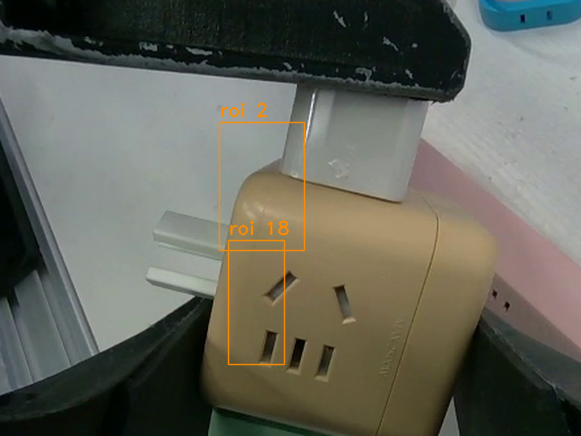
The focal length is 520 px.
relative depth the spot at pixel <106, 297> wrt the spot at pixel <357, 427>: 22.1 centimetres
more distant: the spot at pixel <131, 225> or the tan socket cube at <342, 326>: the spot at pixel <131, 225>
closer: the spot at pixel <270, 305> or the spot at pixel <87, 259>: the spot at pixel <270, 305>
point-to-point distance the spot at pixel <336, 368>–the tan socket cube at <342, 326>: 1.0 centimetres
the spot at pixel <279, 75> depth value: 9.5 centimetres
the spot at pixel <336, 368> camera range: 10.9 centimetres
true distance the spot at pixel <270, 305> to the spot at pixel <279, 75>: 4.6 centimetres
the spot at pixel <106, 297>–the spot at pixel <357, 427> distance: 25.6 centimetres
